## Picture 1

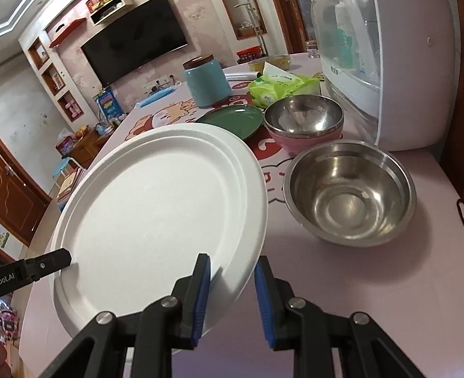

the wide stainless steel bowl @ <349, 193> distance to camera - 248 mm
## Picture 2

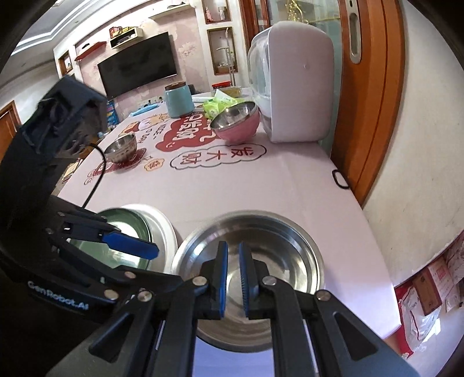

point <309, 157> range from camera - 345 mm
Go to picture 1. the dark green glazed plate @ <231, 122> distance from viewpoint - 448 mm
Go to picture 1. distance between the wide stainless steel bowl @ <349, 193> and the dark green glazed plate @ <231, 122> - 290 mm
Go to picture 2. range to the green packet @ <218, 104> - 494 mm
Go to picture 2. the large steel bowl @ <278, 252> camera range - 193 mm
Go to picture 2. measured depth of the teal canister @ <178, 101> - 581 mm
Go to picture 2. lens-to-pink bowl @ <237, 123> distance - 341 mm
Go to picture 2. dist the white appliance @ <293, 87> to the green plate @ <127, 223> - 375 mm
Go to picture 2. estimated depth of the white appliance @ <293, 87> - 274 mm
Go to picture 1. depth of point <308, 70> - 582 mm
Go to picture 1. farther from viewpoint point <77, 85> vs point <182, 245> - point <77, 85>
